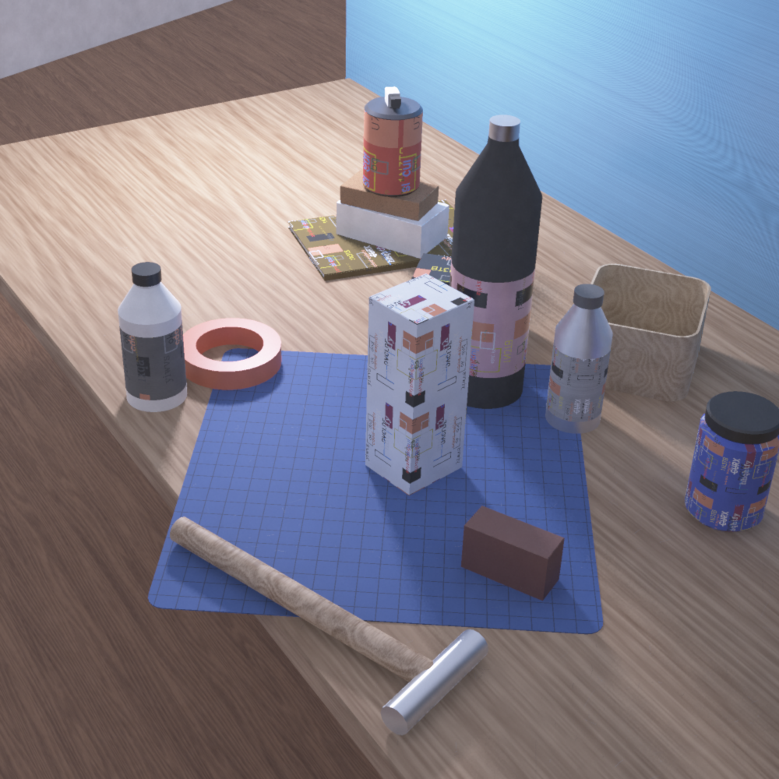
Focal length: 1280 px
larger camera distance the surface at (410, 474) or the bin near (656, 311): The bin near (656, 311)
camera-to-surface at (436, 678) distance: 1.02 m
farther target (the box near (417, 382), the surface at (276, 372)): The surface at (276, 372)
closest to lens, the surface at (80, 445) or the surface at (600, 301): The surface at (600, 301)
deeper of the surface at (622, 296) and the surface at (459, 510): The surface at (622, 296)
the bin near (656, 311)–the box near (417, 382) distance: 0.45 m
